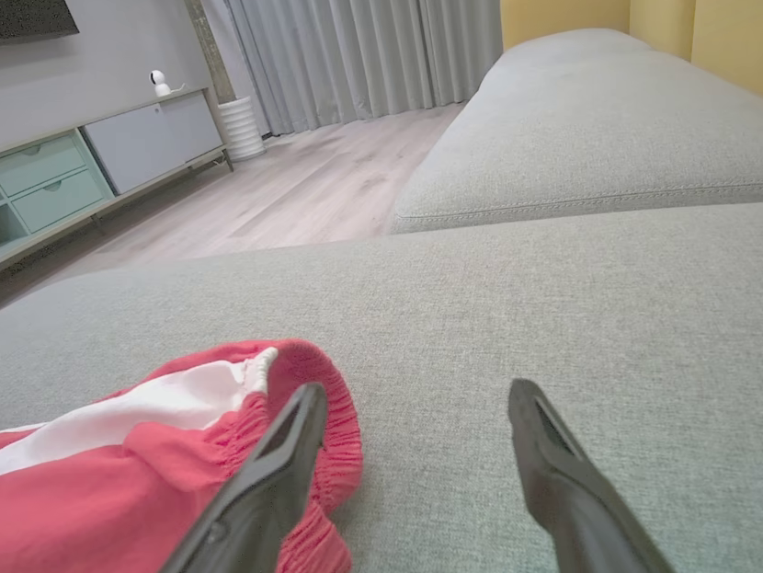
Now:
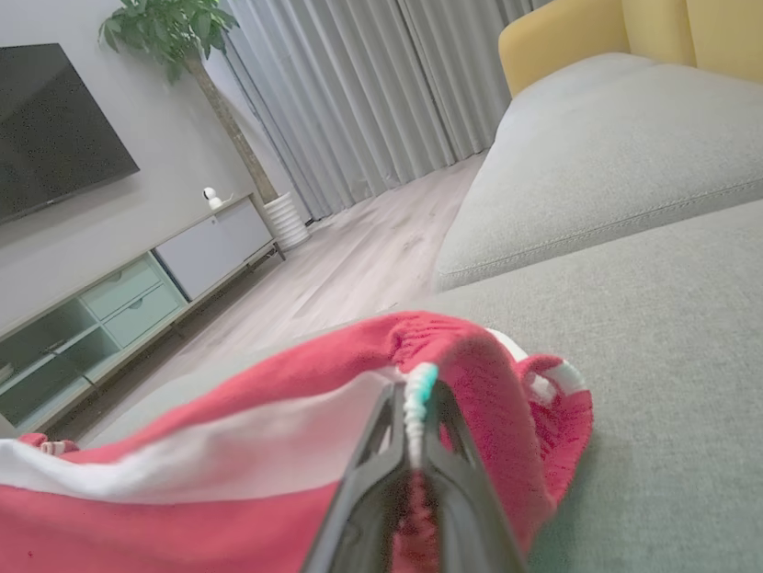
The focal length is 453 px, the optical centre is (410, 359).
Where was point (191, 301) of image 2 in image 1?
[119, 195]
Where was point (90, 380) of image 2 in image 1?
out of view
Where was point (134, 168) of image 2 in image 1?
[72, 29]
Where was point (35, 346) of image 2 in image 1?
out of view
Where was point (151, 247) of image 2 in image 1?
[79, 125]
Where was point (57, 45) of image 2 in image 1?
out of view
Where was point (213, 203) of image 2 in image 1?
[160, 90]
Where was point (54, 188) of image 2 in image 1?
out of view
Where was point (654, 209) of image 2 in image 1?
[628, 193]
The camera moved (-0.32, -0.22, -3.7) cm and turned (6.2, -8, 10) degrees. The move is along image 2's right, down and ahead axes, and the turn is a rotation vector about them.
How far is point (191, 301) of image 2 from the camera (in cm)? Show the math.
Match in image 1: (119, 195)
Lens distortion: small
With the camera's turn undone = (119, 195) rotated by (-6.2, 8, -10) degrees = (190, 300)
Parallax in x = 190 - 191 = -1 px, too small to triangulate
Depth by eye ≈ 240.9 cm
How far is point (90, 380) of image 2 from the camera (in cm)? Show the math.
Match in image 1: out of view, so can't triangulate
Depth by eye ≈ 191.1 cm
